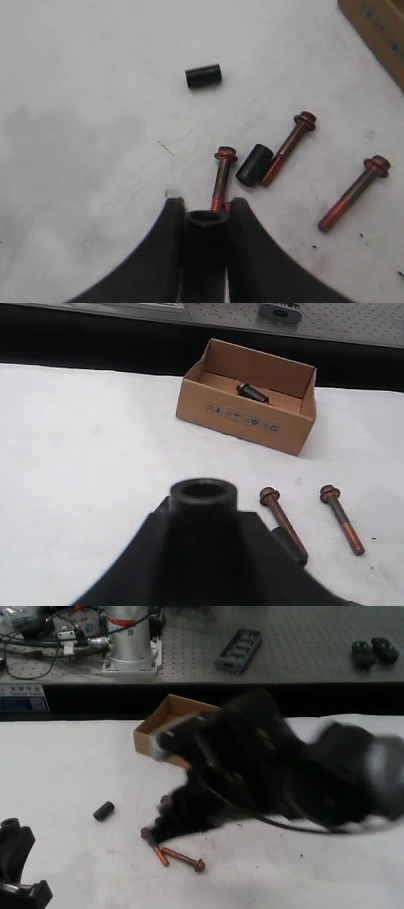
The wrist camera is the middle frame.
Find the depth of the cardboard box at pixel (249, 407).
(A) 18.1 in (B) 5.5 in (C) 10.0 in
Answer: A
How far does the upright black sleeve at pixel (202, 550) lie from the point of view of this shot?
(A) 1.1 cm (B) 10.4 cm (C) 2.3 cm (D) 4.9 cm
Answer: B
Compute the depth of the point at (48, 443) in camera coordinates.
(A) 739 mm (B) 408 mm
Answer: B
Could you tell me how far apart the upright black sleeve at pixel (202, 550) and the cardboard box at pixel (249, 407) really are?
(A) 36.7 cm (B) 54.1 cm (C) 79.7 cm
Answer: A
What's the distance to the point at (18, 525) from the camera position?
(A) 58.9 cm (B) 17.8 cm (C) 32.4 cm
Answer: C
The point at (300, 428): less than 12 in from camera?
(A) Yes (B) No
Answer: B
